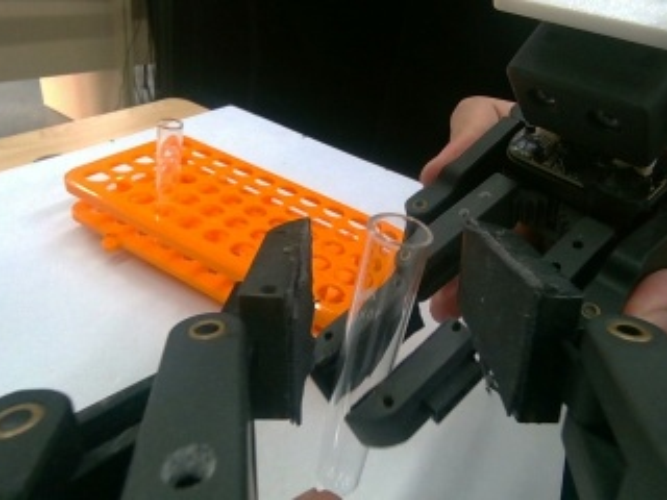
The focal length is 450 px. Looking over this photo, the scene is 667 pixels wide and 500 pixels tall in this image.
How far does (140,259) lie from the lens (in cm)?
34.8

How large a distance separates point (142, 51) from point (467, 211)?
5.968ft

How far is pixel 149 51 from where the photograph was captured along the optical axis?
1.50 m

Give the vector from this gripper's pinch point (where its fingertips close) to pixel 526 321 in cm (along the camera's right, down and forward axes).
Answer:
(2.0, 1.0, -3.8)

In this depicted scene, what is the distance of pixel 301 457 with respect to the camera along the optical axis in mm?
243

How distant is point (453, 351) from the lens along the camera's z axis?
0.387ft

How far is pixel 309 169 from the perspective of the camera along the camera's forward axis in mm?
519

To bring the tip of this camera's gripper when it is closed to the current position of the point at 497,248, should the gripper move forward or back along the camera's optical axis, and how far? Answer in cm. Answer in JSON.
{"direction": "back", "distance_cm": 2.3}

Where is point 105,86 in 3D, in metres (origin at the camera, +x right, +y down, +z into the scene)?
(-0.886, -0.636, 1.764)

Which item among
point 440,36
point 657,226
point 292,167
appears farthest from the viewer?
point 440,36

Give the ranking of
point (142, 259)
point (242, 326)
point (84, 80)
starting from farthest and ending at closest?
point (84, 80)
point (142, 259)
point (242, 326)

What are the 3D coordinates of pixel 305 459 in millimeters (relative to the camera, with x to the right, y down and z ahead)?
(-15, 113, 243)

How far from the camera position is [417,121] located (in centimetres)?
111.1

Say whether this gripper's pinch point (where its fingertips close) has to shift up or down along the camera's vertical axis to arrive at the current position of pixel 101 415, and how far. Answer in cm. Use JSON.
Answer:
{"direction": "down", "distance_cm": 2.2}

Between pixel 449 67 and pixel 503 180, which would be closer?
pixel 503 180

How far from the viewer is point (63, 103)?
1989mm

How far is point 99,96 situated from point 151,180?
1.75 m

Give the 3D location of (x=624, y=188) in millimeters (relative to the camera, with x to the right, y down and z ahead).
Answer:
(83, -18, 126)

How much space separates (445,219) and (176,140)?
8.08 inches

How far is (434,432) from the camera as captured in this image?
10.63 inches

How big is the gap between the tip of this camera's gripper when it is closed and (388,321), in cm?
1.7

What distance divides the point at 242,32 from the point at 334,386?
54.87 inches

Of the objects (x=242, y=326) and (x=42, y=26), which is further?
(x=42, y=26)

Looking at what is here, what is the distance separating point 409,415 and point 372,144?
1.14 metres

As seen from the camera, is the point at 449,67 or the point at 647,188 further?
the point at 449,67

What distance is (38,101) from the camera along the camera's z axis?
2057 mm
